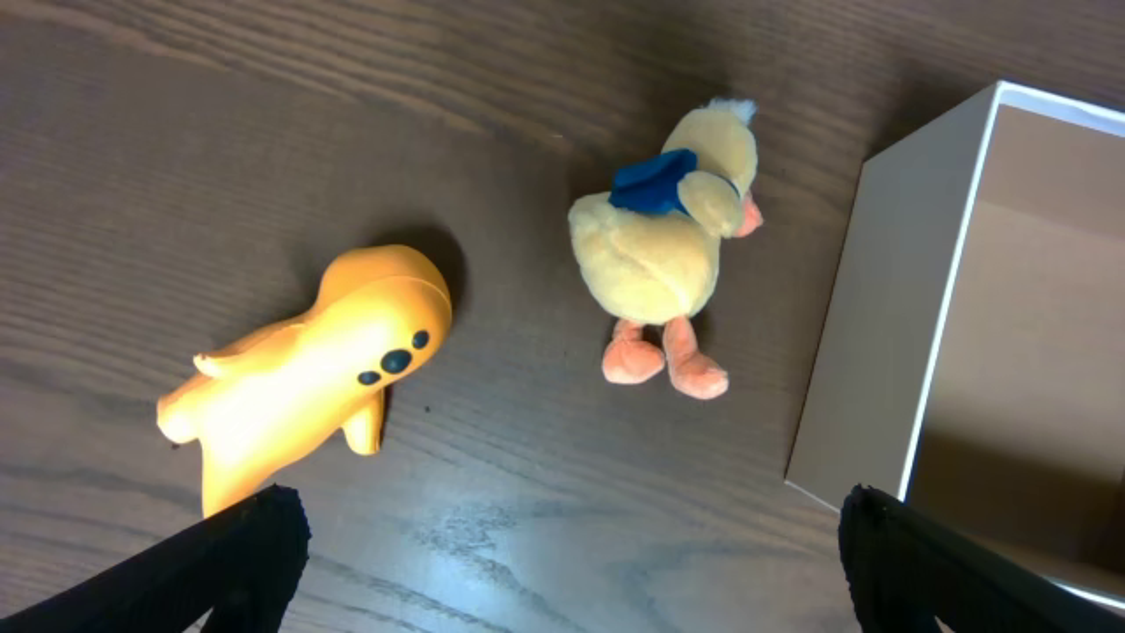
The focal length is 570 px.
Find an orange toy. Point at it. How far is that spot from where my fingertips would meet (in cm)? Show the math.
Where the fingertips would meet: pixel (560, 519), depth ≈ 9.5 cm
Orange toy: pixel (290, 385), depth ≈ 24.6 cm
Ahead = object depth - fingertip depth = 24.6 - 9.5 = 15.1 cm
Right of the fingertips ≈ -11.8 cm
Down from the fingertips ≈ -0.4 cm
Distance = sqrt(ahead^2 + right^2 + down^2) = sqrt(15.1^2 + (-11.8)^2 + (-0.4)^2) = 19.2 cm
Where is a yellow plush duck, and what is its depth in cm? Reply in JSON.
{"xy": [651, 227], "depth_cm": 25.6}
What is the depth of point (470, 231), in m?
0.315
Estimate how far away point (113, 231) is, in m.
0.310
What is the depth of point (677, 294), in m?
0.260
